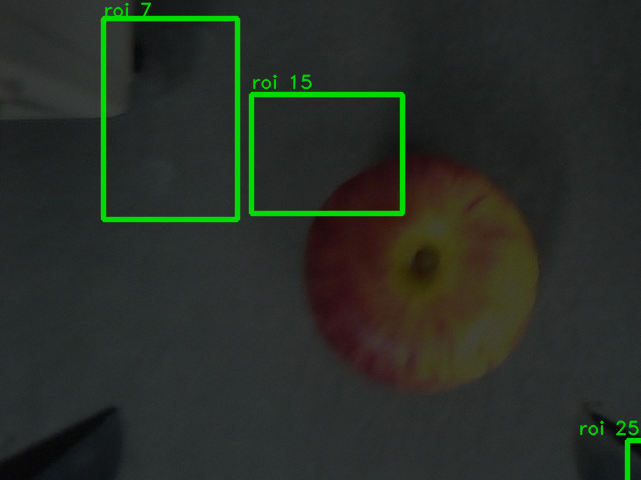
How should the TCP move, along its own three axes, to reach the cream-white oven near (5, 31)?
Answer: Left: 8.9 centimetres, up: 7.5 centimetres and forward: 6.6 centimetres
